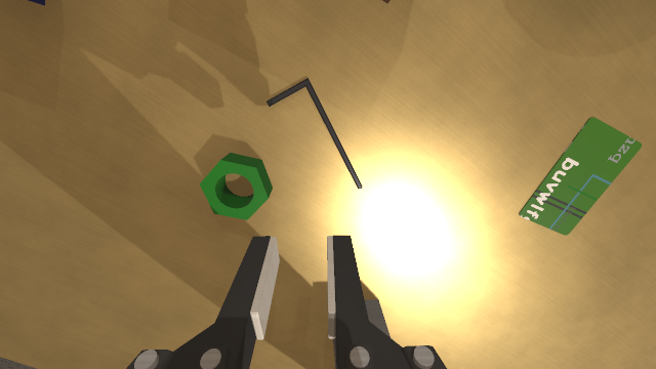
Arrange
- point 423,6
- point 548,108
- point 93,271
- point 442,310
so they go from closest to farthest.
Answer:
1. point 423,6
2. point 548,108
3. point 93,271
4. point 442,310

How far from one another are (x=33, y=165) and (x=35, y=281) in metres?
0.10

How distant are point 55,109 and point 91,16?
6.3 centimetres

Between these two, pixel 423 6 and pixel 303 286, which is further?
pixel 303 286

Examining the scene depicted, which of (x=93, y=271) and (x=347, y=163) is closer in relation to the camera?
(x=347, y=163)

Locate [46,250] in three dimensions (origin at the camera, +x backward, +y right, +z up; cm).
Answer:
(-19.7, -21.7, -5.1)

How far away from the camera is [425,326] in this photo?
9.78 inches

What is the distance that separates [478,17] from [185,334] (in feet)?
1.11

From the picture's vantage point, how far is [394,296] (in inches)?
9.18

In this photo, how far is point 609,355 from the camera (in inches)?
10.99

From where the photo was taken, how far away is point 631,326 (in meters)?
0.27

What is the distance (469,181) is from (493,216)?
0.132ft

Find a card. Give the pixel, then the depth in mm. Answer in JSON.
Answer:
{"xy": [580, 176], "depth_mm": 200}

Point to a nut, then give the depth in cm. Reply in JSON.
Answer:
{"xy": [229, 199], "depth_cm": 18.0}

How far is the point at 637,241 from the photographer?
0.23m

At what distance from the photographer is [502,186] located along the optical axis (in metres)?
0.20

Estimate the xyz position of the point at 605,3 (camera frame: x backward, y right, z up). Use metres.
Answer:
(-0.160, 0.173, 0.113)

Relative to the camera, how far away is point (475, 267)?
22.7 cm

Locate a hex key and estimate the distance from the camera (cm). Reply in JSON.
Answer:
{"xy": [325, 119], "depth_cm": 17.2}

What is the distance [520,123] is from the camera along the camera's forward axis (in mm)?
184
